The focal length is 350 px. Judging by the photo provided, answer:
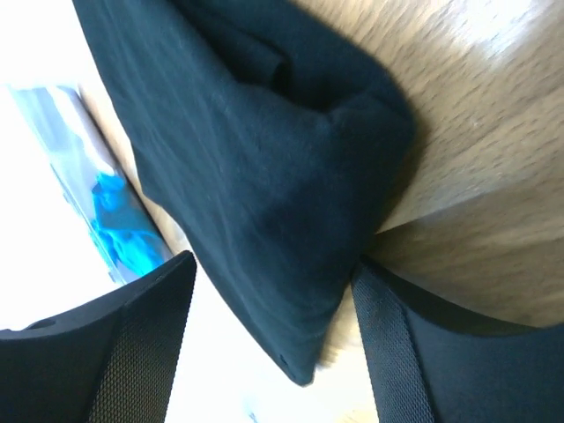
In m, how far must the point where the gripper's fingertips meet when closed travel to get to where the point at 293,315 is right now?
0.043

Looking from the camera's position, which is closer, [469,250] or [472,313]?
[472,313]

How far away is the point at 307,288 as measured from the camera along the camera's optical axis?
0.153 m

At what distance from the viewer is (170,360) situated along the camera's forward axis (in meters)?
0.120

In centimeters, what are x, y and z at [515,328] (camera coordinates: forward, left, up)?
(6.8, -4.6, -2.3)

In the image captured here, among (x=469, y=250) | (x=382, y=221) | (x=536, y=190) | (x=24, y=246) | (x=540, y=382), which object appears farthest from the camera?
(x=24, y=246)

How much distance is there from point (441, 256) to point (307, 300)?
0.223 ft

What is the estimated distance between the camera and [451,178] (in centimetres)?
9.7

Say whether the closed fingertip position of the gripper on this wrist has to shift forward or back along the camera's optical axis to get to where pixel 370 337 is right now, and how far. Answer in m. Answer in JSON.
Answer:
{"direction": "back", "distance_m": 0.029}

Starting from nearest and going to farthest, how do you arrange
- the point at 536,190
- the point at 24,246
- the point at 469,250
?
1. the point at 536,190
2. the point at 469,250
3. the point at 24,246

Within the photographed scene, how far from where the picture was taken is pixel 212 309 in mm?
481

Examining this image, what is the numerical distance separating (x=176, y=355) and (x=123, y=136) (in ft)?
1.290

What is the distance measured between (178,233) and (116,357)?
384 millimetres

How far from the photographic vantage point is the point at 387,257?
134 millimetres

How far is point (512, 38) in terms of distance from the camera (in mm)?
71

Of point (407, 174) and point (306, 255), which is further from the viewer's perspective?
point (306, 255)

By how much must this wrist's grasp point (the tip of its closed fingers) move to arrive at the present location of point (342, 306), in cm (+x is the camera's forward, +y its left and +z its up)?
(3.2, -3.6, -2.9)

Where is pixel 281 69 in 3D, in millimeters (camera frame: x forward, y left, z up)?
(122, 1, 51)

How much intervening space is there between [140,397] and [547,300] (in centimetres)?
11.3

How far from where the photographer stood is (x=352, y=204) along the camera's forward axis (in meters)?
0.111

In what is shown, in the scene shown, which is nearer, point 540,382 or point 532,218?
point 540,382

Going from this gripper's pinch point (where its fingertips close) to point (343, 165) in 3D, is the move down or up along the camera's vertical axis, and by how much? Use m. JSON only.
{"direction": "up", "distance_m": 0.034}

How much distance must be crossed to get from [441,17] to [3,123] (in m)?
0.779

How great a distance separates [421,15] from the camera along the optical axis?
83 mm

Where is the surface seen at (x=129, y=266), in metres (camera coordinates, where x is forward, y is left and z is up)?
(0.591, 0.262, -0.089)

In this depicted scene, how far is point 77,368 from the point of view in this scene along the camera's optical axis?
68 mm
